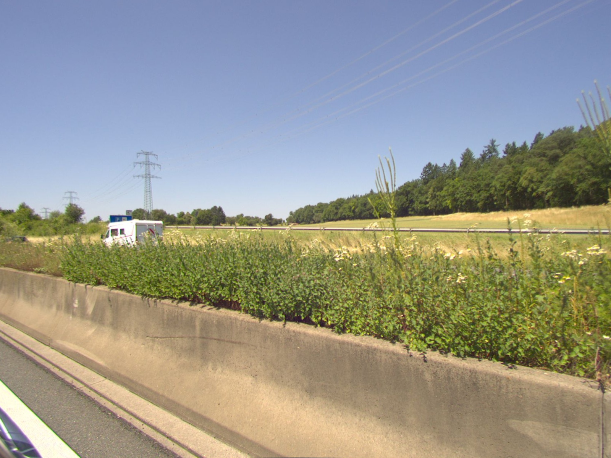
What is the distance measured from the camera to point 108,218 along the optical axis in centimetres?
4772

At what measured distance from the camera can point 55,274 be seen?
590 cm

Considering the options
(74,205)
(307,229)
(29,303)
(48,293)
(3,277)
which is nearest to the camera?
(48,293)

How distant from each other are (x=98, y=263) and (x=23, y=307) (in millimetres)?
2772

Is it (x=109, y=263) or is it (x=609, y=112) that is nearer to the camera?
(x=609, y=112)

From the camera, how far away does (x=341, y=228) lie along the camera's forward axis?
31.9 m

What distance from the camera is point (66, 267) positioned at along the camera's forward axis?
5492 millimetres

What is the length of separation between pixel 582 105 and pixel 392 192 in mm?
1341

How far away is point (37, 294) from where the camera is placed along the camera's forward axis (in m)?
5.93

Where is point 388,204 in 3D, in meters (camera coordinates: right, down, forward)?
(0.67, -0.19, 3.07)

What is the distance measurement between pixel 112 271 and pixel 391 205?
335 centimetres

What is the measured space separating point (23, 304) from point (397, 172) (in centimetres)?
658

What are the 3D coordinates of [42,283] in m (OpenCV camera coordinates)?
(-4.07, 0.82, 5.85)

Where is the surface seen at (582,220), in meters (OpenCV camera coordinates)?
(49.62, -1.52, 69.00)

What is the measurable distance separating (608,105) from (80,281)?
5.72 metres

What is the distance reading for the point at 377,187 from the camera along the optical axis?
3.13 meters

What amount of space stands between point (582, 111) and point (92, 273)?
4.78m

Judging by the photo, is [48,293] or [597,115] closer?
[597,115]

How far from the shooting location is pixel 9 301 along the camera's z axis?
267 inches

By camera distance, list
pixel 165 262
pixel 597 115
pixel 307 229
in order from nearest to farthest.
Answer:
1. pixel 597 115
2. pixel 165 262
3. pixel 307 229

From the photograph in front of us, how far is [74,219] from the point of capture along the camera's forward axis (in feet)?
222

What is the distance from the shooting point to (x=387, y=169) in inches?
120

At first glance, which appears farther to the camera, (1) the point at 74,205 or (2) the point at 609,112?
(1) the point at 74,205
